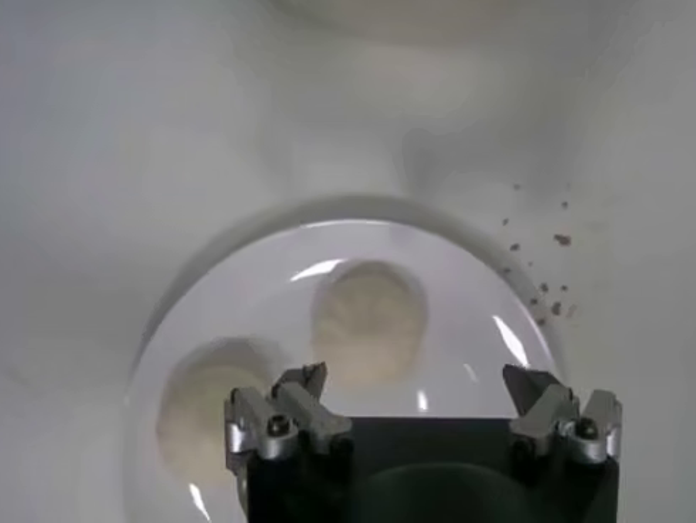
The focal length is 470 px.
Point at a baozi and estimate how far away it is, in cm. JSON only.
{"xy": [368, 320], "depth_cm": 35.2}
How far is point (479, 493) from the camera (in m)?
0.13
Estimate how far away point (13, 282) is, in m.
0.33
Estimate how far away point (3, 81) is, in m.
0.33
